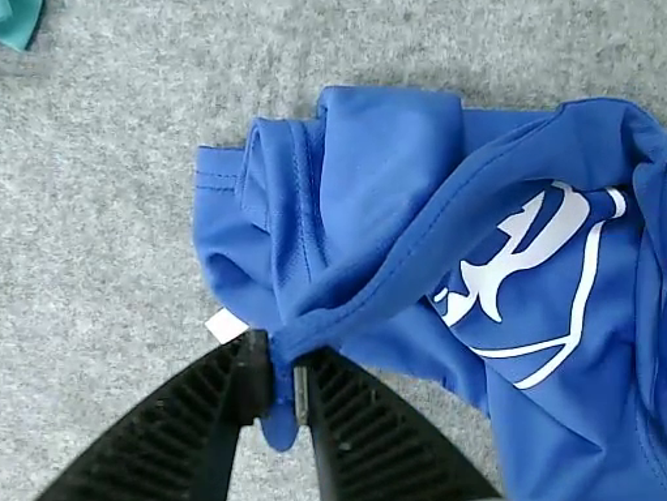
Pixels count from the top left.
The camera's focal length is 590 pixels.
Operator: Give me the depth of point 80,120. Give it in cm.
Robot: 25.1 cm
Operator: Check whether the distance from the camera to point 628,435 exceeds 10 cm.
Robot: yes
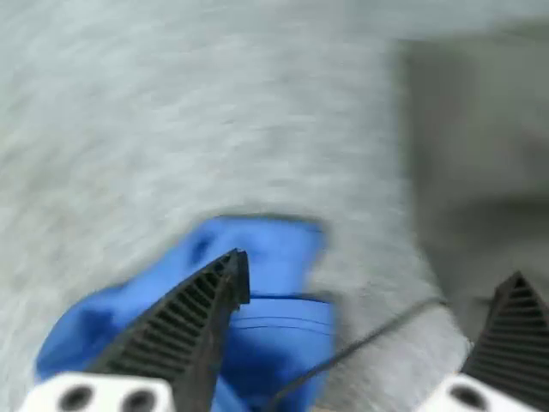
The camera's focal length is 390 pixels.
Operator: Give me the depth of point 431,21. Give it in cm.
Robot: 19.7 cm
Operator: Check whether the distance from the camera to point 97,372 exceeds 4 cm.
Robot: yes
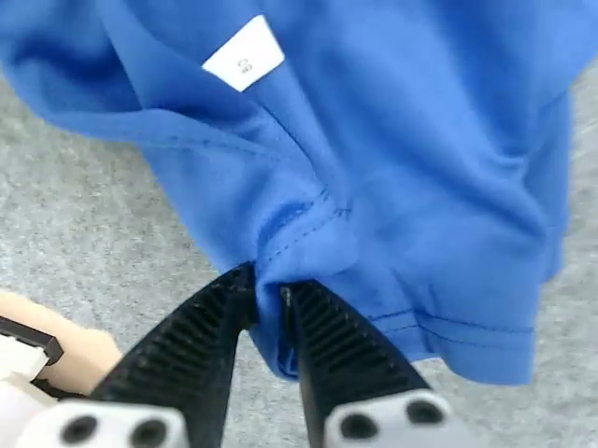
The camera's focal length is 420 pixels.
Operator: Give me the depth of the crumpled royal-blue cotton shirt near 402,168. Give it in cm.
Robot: 14.1 cm
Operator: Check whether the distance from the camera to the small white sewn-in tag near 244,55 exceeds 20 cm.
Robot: no
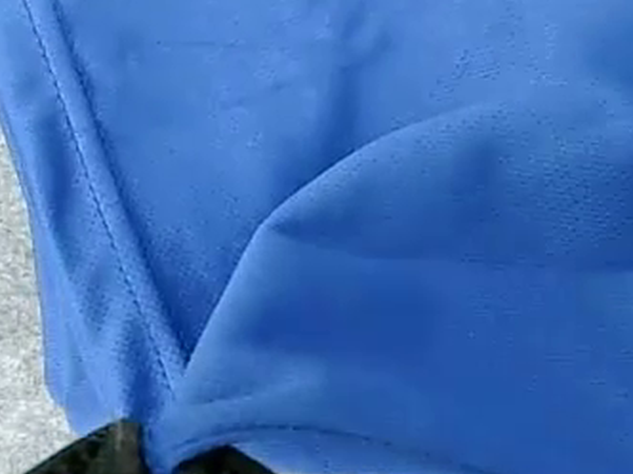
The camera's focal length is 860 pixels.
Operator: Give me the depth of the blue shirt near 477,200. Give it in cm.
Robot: 17.4 cm
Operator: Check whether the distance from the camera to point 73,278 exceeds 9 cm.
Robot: yes
